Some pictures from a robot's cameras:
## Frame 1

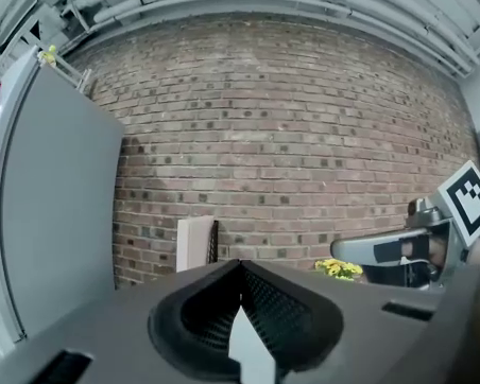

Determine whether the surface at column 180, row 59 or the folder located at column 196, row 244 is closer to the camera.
the folder located at column 196, row 244
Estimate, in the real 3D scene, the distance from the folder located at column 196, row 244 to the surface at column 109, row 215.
47.6cm
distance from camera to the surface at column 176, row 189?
70.4cm
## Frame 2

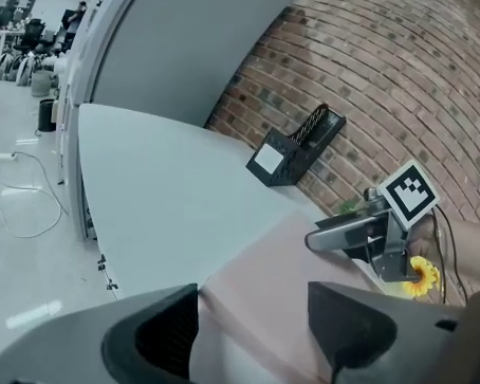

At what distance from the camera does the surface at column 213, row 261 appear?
15.0cm
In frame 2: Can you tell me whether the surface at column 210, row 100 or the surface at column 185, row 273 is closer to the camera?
the surface at column 185, row 273
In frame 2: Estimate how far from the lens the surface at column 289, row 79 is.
57.9cm
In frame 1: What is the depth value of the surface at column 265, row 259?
67.6cm
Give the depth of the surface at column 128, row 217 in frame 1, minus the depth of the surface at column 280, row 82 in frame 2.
9.6cm
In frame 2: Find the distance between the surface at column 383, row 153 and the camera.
42.6cm
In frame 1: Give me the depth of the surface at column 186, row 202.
69.9cm
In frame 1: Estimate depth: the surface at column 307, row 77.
73.3cm
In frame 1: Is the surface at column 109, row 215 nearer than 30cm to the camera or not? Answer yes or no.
no
